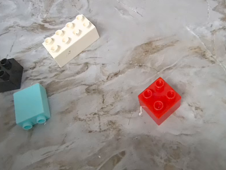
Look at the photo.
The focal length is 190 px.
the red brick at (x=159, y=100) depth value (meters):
0.193
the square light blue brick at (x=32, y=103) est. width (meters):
0.036
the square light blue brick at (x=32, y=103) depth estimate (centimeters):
21.5
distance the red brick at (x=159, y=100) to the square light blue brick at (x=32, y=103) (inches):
5.5
